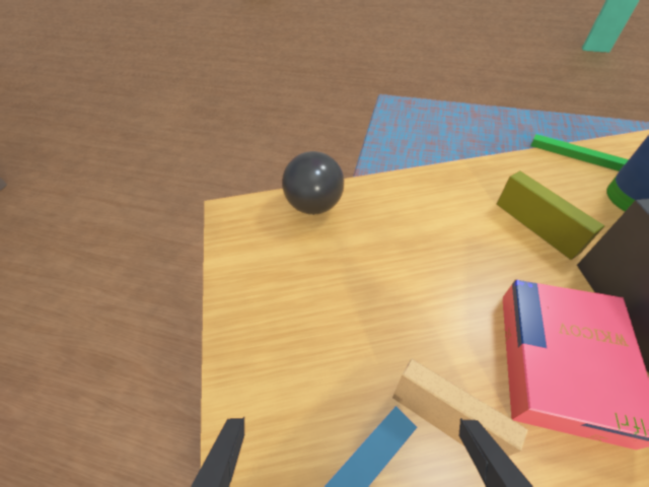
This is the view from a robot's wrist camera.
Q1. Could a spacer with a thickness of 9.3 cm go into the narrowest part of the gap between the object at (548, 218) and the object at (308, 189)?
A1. yes

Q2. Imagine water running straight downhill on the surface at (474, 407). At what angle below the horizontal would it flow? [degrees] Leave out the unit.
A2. 0

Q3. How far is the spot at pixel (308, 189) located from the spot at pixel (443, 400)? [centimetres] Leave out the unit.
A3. 18.4

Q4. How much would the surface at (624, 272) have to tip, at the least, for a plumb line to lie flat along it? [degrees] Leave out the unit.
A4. 0

